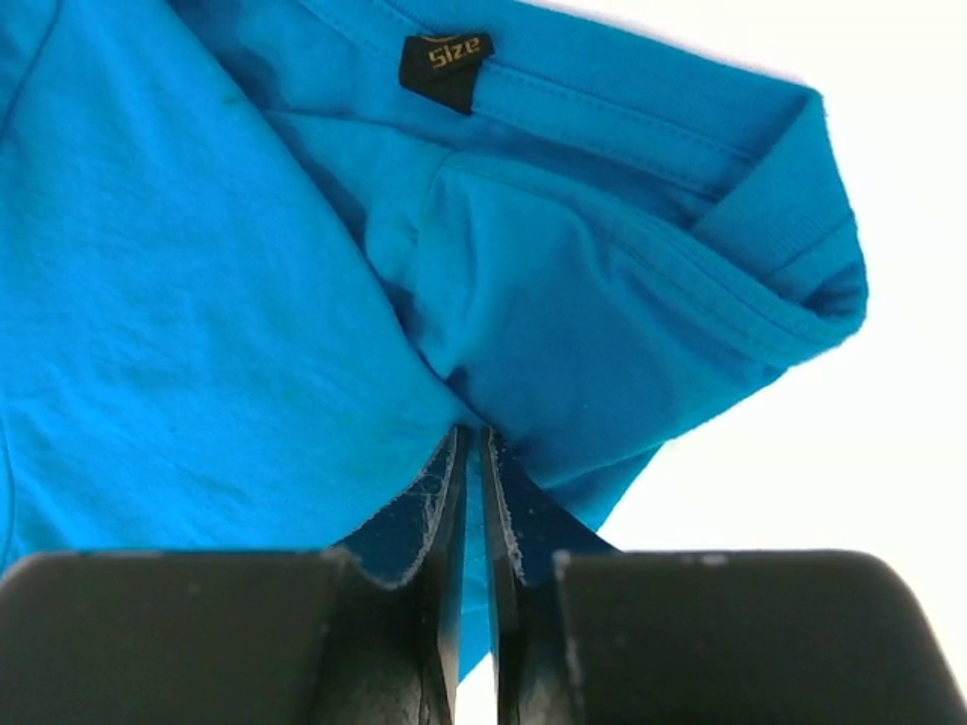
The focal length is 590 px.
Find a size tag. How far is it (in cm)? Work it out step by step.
Position in the image: (446, 58)
Opposite edges: (404, 47), (476, 74)
Apparent span = sqrt((476 - 404)^2 + (74 - 47)^2) = 77 px
Physical span: about 1.6 cm
Depth = focal length * physical span / apparent span = 590 * 1.6 / 77 = 12.3 cm
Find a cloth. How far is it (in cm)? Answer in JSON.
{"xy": [227, 302], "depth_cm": 15.6}
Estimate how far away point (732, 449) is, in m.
0.139
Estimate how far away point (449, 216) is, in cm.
13.2
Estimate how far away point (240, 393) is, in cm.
16.1
